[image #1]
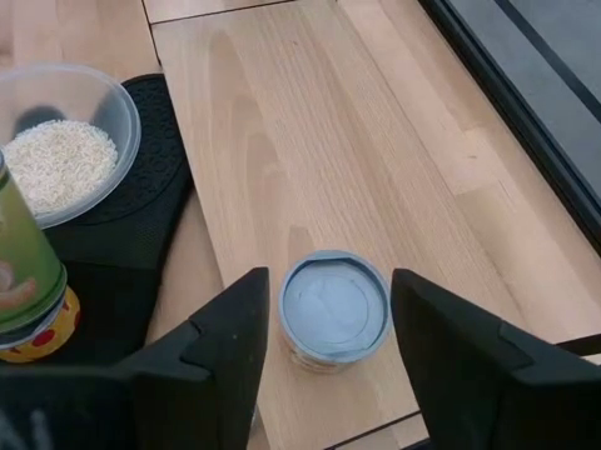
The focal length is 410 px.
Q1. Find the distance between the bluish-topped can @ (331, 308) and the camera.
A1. 22.7 centimetres

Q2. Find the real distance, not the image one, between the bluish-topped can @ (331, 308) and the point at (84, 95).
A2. 29.9 centimetres

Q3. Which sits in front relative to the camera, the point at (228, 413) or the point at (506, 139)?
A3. the point at (228, 413)

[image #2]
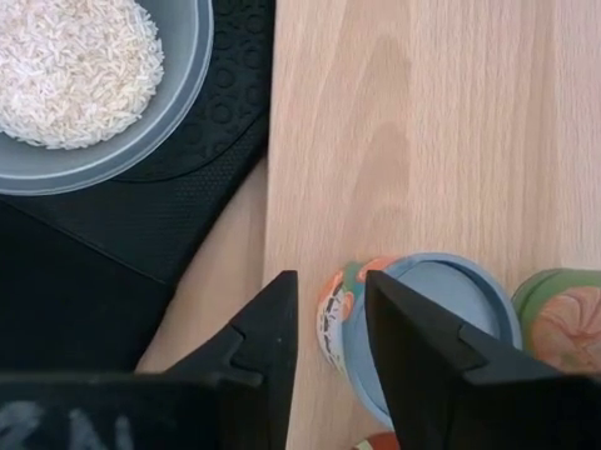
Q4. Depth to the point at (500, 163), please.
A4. 21.8 centimetres

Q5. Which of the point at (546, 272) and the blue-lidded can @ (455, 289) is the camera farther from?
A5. the point at (546, 272)

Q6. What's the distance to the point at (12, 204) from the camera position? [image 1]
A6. 22.2 centimetres

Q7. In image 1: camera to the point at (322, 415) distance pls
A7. 25.4 centimetres

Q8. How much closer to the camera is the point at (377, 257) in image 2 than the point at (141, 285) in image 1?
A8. 10.8 centimetres

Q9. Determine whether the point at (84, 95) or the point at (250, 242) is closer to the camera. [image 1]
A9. the point at (250, 242)

